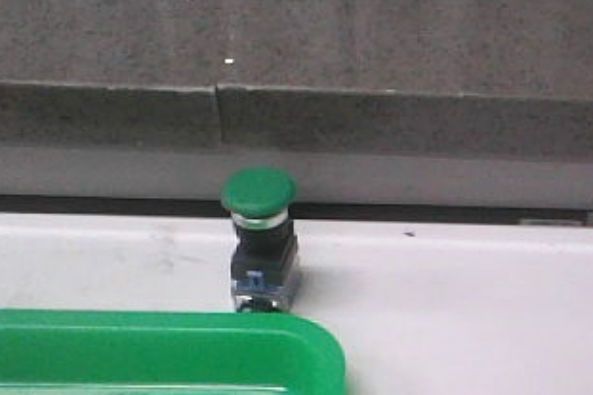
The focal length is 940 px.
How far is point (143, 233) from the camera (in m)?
0.572
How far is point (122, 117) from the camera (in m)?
0.532
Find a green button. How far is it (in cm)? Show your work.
Pixel: (256, 191)
Opposite edges: (222, 193), (294, 193)
Size in pixels = 294 − 222 = 72 px
Actual size ≈ 3.6 cm
Depth = focal length × actual size ÷ size in pixels = 940 × 3.6 ÷ 72 = 47.0 cm
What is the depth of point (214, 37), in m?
0.567
